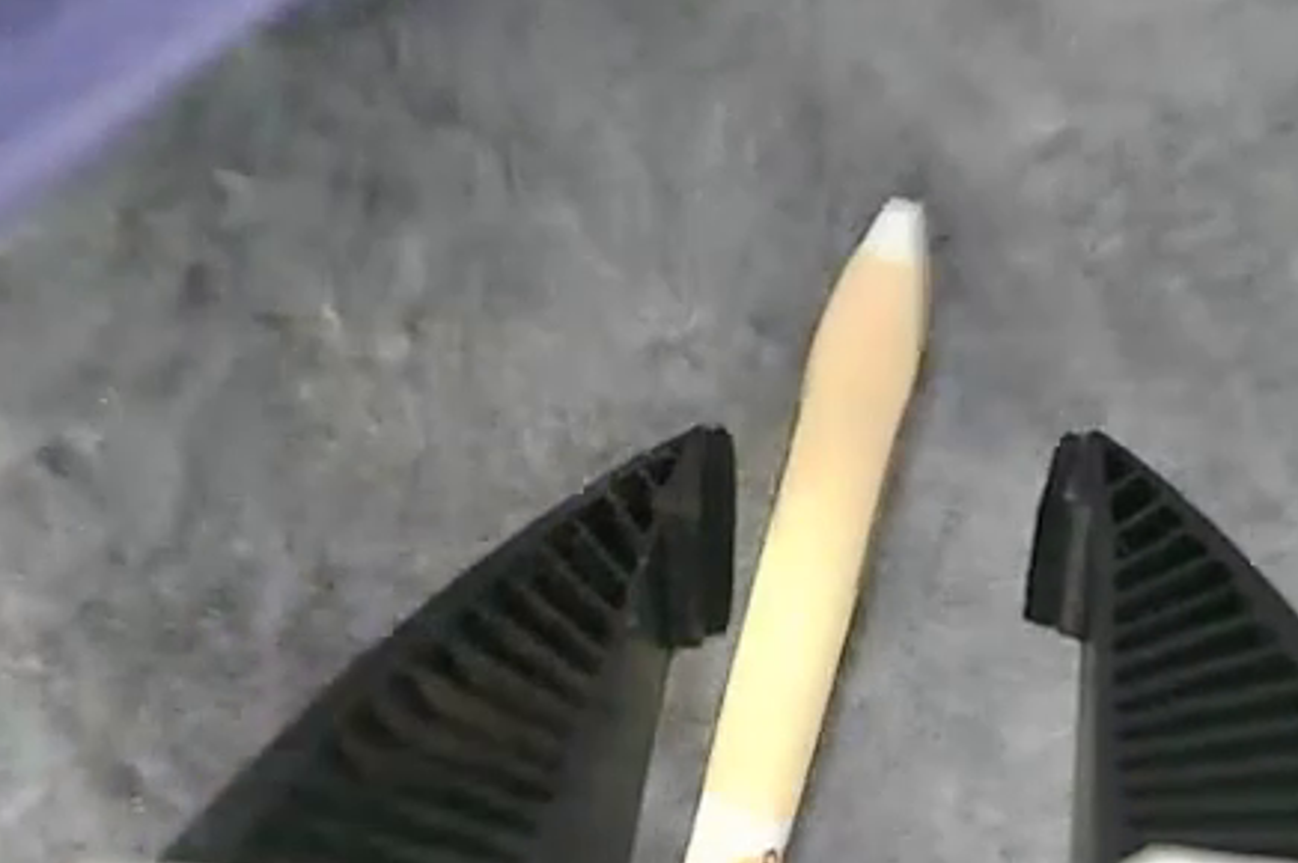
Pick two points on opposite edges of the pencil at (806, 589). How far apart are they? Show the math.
Real size ≈ 1.2 cm
Edges: (755, 576), (859, 603)
Size in pixels = √((859 - 755)² + (603 - 576)²) = 107 px
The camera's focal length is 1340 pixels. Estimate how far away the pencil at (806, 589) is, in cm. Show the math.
Distance = focal length · real size / size in pixels = 1340 · 1.2 / 107 = 15.0 cm
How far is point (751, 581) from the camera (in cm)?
15.5
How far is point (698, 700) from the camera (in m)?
0.159
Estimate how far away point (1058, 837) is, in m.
0.154
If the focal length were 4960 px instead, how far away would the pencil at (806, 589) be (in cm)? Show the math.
Distance = focal length · real size / size in pixels = 4960 · 1.2 / 107 = 55.6 cm
